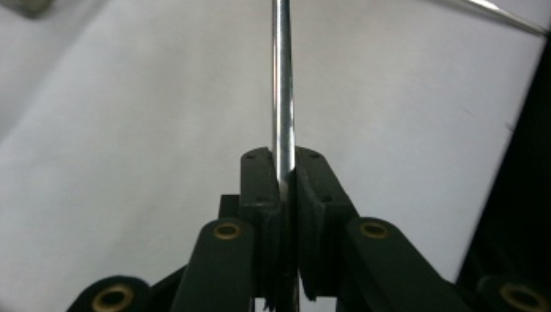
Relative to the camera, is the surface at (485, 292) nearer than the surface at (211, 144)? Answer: yes
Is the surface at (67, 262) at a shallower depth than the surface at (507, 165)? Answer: yes
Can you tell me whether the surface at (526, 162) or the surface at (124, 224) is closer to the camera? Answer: surface at (124, 224)
